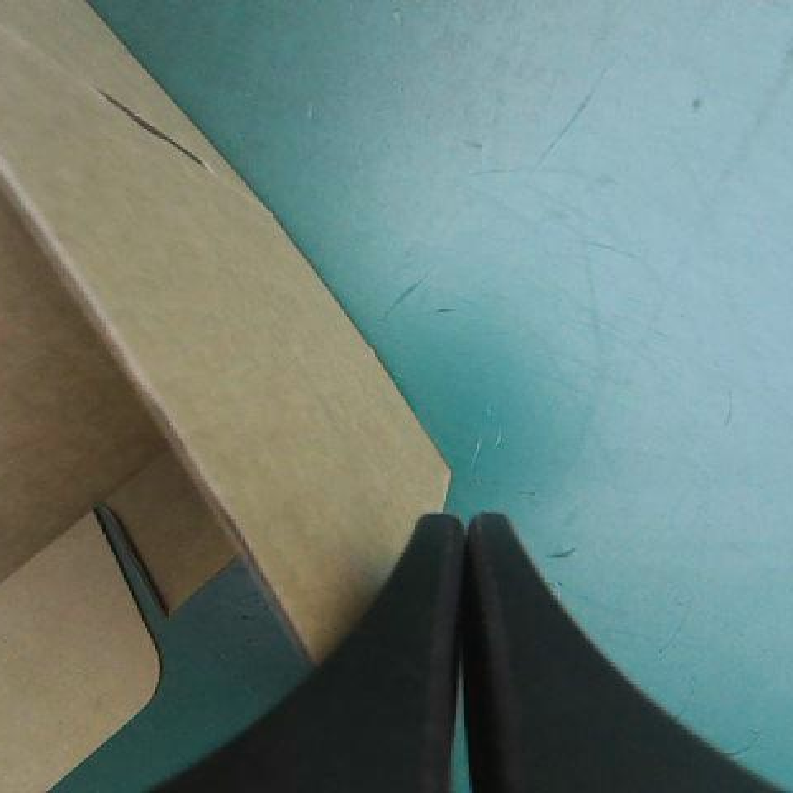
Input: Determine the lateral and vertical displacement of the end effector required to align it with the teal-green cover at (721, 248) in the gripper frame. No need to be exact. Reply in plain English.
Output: Adjust 85 millimetres right and 12 millimetres up.
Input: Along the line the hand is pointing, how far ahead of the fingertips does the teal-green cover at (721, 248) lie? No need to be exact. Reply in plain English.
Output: 161 millimetres more.
